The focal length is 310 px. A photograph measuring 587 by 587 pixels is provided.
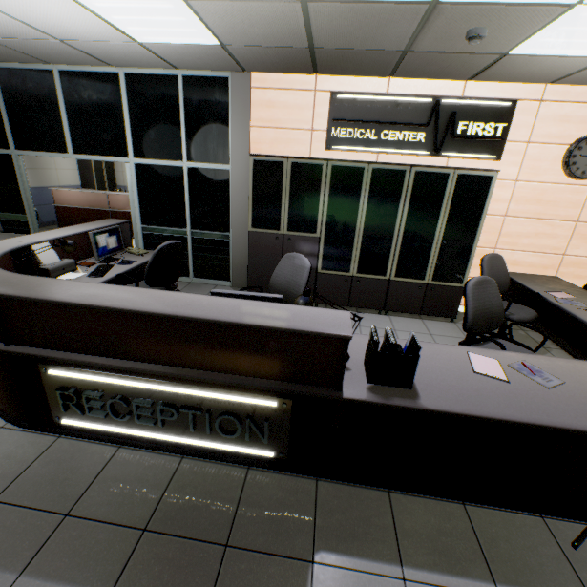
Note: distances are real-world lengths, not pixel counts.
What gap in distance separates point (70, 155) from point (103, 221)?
1.90 metres

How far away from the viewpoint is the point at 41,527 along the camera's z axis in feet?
5.87

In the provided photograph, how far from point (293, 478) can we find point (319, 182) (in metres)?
3.54

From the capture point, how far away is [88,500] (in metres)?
1.95

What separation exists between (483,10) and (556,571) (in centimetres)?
385

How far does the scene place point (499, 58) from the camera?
329 cm

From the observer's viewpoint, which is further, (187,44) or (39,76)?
(39,76)

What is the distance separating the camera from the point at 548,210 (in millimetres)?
4515

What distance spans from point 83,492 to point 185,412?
781 mm

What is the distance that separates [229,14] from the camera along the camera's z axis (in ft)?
8.86

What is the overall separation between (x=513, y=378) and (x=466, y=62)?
11.3 ft

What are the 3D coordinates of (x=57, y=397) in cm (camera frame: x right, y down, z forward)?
(-174, 77, 224)

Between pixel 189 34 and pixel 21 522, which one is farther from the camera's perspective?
pixel 189 34

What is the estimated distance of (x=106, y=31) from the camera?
10.6ft

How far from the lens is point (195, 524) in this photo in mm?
1864

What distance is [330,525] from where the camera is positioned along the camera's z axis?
192 centimetres

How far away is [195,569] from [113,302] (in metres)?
1.57

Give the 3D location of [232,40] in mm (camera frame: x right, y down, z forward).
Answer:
(-654, -2711, 3248)

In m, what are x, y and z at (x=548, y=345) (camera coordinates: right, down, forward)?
(3.58, 0.72, 4.32)

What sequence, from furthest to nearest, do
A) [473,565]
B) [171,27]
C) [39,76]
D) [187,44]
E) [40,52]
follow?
[39,76], [40,52], [187,44], [171,27], [473,565]

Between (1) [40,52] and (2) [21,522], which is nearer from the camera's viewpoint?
(2) [21,522]

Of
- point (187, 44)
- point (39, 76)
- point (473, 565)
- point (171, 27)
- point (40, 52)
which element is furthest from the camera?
point (39, 76)

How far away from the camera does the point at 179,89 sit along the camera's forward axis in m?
4.51
